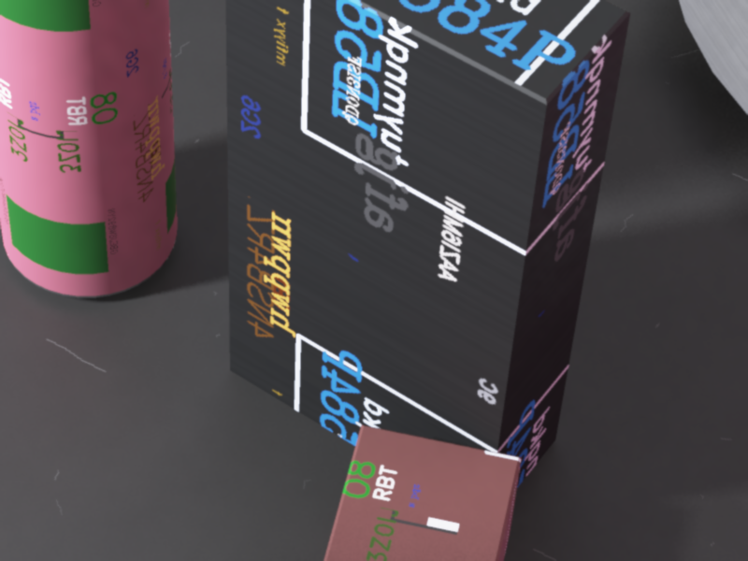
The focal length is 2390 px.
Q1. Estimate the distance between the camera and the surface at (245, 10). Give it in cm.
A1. approximately 58.2 cm

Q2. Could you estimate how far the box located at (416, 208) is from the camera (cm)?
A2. approximately 59.3 cm

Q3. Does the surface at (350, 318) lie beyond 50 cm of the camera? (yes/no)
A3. yes

